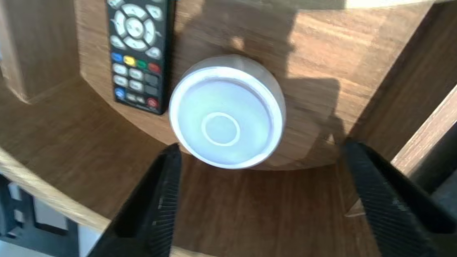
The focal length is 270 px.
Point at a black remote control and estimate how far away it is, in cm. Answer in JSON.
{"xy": [136, 53], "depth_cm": 21.9}
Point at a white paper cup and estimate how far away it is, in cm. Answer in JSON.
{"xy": [227, 119], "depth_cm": 17.9}
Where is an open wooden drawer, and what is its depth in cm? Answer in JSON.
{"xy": [245, 231], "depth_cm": 21.3}
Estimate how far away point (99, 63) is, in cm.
24.9
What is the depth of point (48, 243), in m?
0.390
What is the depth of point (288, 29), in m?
0.196
